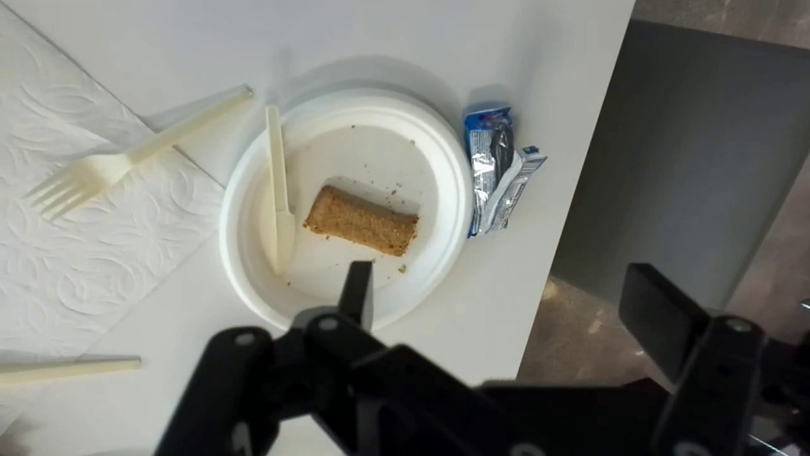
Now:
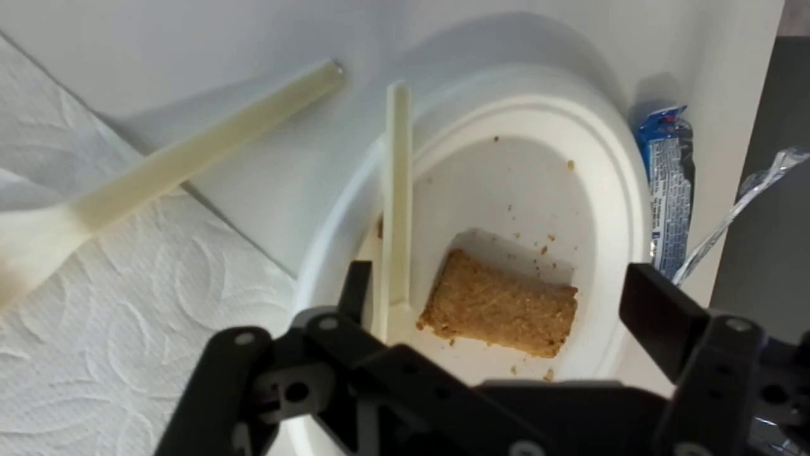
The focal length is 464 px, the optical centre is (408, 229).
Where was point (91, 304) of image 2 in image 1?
[134, 194]
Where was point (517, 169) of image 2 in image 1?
[369, 144]
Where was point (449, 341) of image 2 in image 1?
[325, 236]
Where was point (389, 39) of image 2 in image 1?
[279, 76]
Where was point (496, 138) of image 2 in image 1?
[353, 126]
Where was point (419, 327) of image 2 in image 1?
[304, 226]
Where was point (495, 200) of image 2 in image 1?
[354, 161]
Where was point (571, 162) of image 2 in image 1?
[412, 141]
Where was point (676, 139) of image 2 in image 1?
[489, 131]
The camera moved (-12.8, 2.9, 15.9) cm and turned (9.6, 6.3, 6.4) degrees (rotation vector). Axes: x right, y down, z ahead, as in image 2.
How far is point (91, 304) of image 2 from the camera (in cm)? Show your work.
Same point in image 1: (134, 194)
Lens distortion: small
With the camera's turn undone = (134, 194) rotated by (-9.6, -6.3, -6.4) degrees = (60, 309)
Shift in x = 60 - 91 = -31 px
Pixels from centre = 60 - 408 = -348 px
Depth = (focal length * move right - pixels from centre * move ahead) / shift = (464 * (-12.8) - (-348) * 15.9) / (-31) = (-5939.2 - (-5533.2)) / (-31) = -406 / (-31) = 13.1 cm
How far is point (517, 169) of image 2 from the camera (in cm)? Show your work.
Same point in image 1: (369, 144)
Lens distortion: small
With the camera's turn undone = (369, 144) rotated by (-9.6, -6.3, -6.4) degrees = (313, 230)
Shift in x = 313 - 517 = -204 px
Pixels from centre = 313 - 408 = -95 px
Depth = (focal length * move right - pixels from centre * move ahead) / shift = (464 * (-12.8) - (-95) * 15.9) / (-204) = (-5939.2 - (-1510.5)) / (-204) = -4428.7 / (-204) = 21.7 cm
